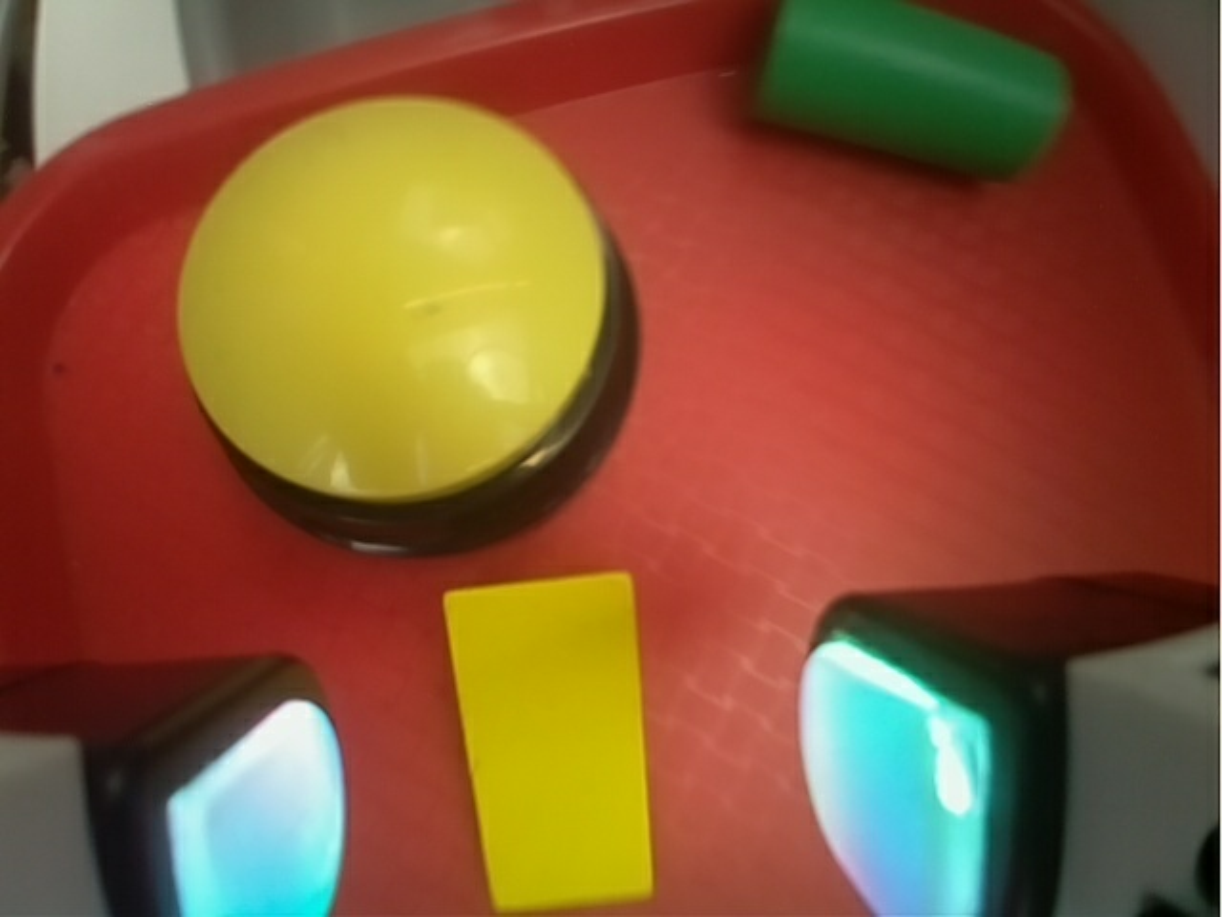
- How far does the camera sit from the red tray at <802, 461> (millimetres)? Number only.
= 130
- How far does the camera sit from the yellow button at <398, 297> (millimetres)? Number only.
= 98
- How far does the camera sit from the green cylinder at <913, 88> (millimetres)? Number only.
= 120
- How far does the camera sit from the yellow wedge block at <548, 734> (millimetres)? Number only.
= 103
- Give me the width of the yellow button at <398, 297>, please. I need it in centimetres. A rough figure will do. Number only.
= 7
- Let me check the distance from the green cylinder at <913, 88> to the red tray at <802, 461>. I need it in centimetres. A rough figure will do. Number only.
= 8
